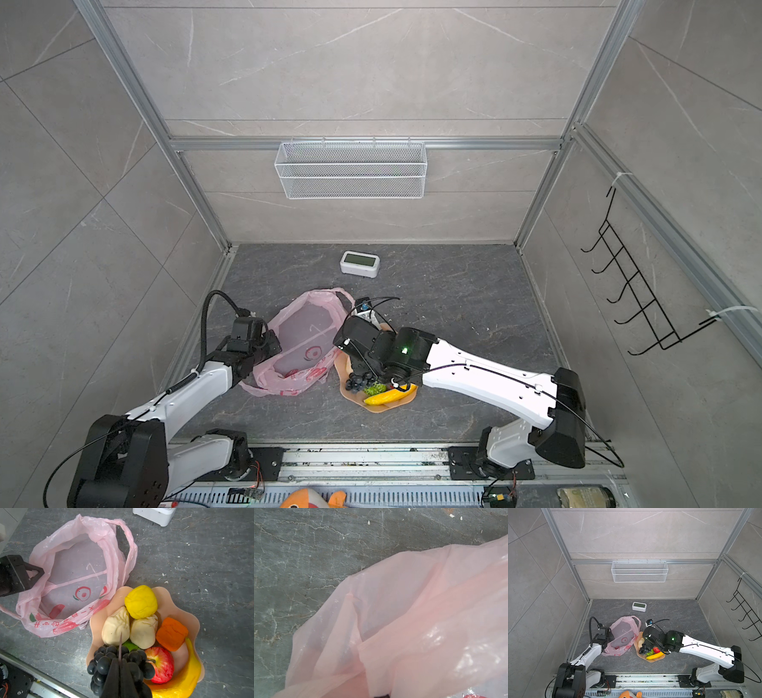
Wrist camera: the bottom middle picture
From where this photo was taken, how far away is the spot at pixel column 317, row 541?
a: 5.8 inches
b: 11.6 inches
a
So how far away from us is the spot at pixel column 265, row 689 in this picture?
a: 7.6 inches
b: 4.9 inches
b
depth of the spot at pixel column 327, row 581
a: 3.2 inches
b: 5.6 inches
b
Which has the lower depth value, the spot at pixel column 334, row 517 or the spot at pixel column 478, row 514?
a: the spot at pixel column 478, row 514
b: the spot at pixel column 334, row 517
b
How far is the spot at pixel column 463, row 697 to the spot at pixel column 478, row 514?
a: 14.4 inches
b: 8.5 inches
b
the camera and the spot at pixel column 424, row 534 more than 20 inches apart?
a: Yes
b: No
b
I'd like the distance from the camera to the spot at pixel column 463, row 697.
a: 4.1 inches
b: 5.8 inches
c: 2.9 inches
d: 2.0 inches
b
